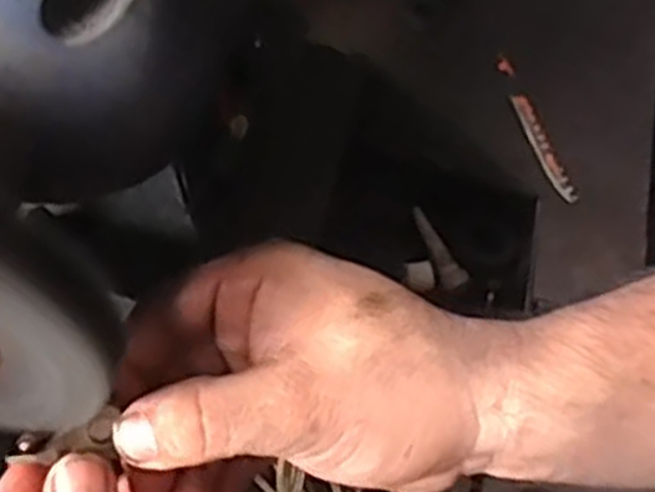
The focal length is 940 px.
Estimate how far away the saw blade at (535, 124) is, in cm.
76.6
